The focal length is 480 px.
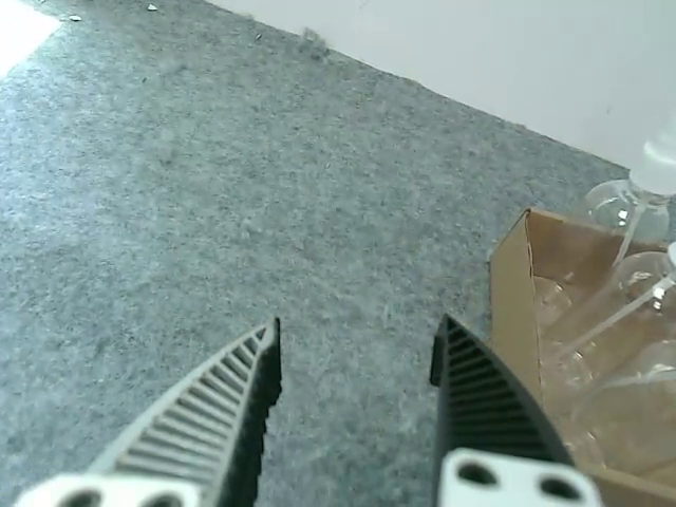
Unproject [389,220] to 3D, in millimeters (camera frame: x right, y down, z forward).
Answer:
(36, -25, 326)

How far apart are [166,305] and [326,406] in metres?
0.099

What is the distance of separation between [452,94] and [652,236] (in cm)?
25.0

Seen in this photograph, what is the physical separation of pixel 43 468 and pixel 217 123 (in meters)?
0.248

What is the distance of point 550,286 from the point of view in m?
0.309

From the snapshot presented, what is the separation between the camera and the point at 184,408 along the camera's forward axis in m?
0.093

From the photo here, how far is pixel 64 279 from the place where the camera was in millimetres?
252

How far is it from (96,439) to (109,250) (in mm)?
104

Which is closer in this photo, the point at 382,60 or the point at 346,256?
the point at 346,256

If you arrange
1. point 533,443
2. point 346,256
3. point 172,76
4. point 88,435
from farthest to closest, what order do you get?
point 172,76
point 346,256
point 88,435
point 533,443

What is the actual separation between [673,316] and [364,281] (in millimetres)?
152

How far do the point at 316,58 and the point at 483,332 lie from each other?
11.64 inches

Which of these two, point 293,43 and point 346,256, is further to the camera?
point 293,43

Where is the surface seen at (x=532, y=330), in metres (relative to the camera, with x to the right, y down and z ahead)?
(0.096, 0.036, 0.234)

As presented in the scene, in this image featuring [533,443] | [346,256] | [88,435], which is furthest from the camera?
[346,256]

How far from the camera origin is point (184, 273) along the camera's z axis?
267mm

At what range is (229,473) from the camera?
0.259 feet

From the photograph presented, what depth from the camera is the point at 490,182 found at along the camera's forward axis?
14.72 inches

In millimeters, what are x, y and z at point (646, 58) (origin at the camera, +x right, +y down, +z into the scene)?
(238, -152, 365)

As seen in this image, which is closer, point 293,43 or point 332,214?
point 332,214

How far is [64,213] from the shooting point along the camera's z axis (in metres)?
0.277

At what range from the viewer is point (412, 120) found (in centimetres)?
40.6

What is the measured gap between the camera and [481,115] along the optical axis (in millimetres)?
433
